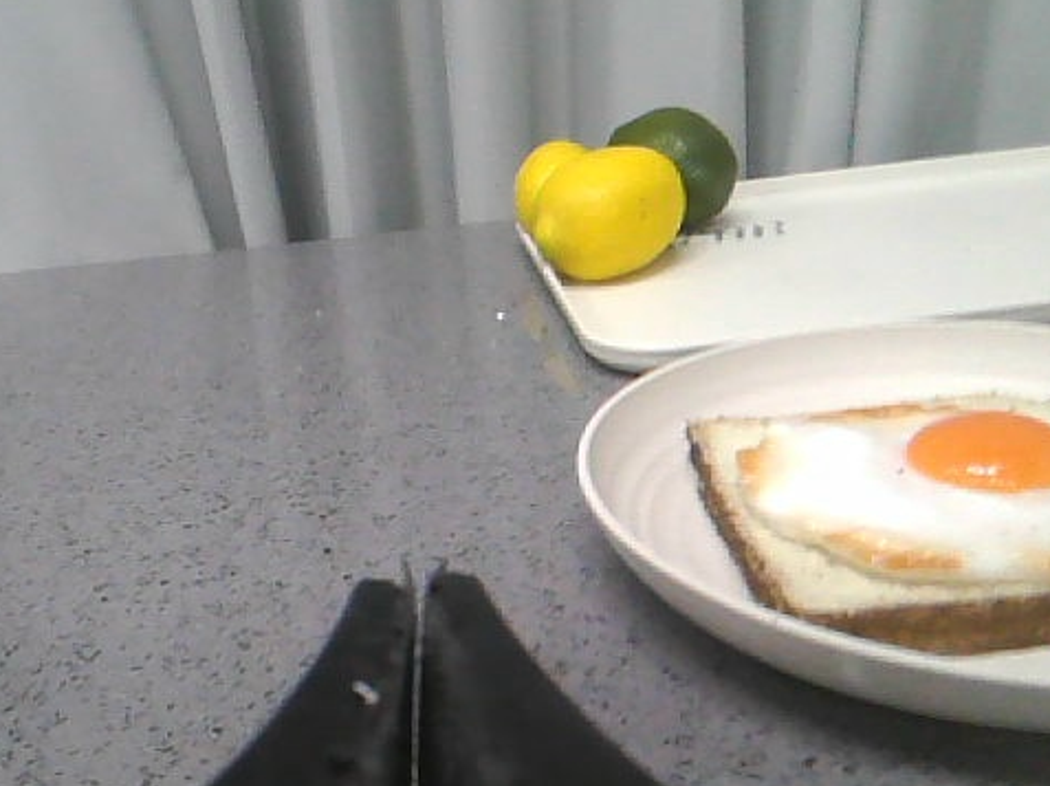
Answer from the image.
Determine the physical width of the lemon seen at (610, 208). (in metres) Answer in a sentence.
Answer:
The real-world width of the lemon seen at (610, 208) is close to 0.075m.
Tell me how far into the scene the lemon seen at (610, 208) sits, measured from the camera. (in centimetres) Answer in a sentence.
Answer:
The range from the camera to the lemon seen at (610, 208) is 51.4cm.
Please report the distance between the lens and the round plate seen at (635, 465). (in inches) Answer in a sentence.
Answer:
The camera sees the round plate seen at (635, 465) at a depth of 12.8in.
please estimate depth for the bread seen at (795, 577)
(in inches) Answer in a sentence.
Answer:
Relative to the camera, the bread seen at (795, 577) sits at a depth of 9.9in.
